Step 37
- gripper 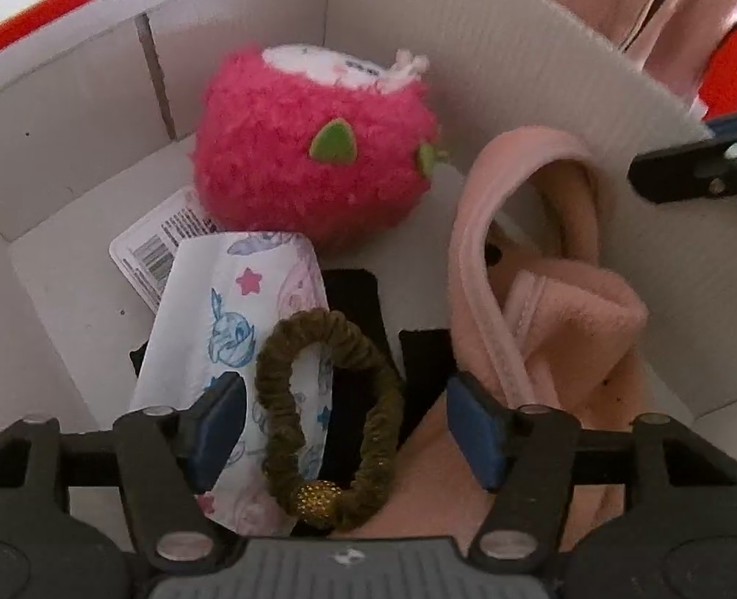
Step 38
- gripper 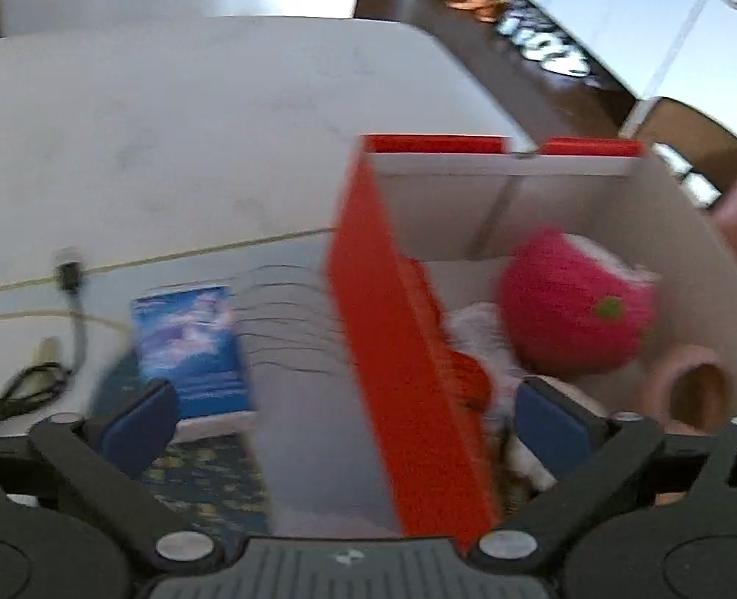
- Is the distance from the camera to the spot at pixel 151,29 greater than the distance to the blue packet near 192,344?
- yep
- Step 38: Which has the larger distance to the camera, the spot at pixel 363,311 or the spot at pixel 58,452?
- The spot at pixel 363,311 is farther.
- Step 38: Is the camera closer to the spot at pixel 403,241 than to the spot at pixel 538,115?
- yep
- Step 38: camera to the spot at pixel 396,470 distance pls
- Roughly 26.4 centimeters from the viewpoint.
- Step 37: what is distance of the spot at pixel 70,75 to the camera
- 18.3 centimeters or so.
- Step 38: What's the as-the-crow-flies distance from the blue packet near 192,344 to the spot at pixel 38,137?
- About 23.4 centimeters.
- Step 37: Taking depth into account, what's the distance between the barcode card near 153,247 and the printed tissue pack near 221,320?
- Straight line: 4.9 centimeters.
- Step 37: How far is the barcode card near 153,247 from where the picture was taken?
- It's about 20.3 centimeters away.
